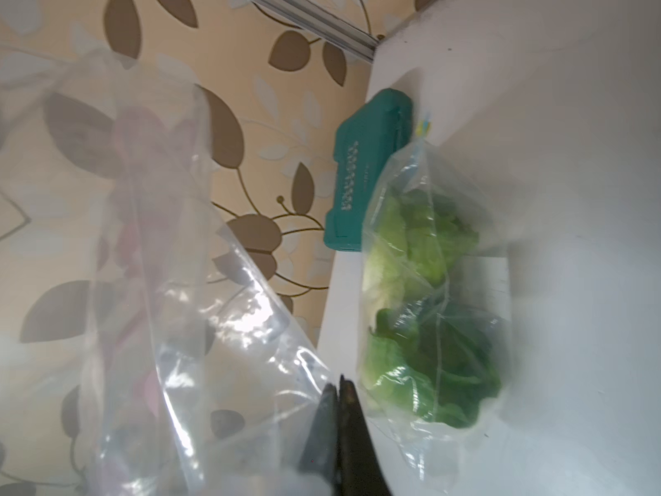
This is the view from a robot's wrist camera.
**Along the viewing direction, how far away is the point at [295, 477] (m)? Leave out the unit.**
0.062

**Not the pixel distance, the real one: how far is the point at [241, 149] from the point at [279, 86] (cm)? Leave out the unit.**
15.1

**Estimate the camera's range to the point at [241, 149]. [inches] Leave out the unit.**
23.3

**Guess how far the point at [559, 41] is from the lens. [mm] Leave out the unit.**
255

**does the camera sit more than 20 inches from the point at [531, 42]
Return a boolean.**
False

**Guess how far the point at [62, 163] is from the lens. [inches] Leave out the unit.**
18.5

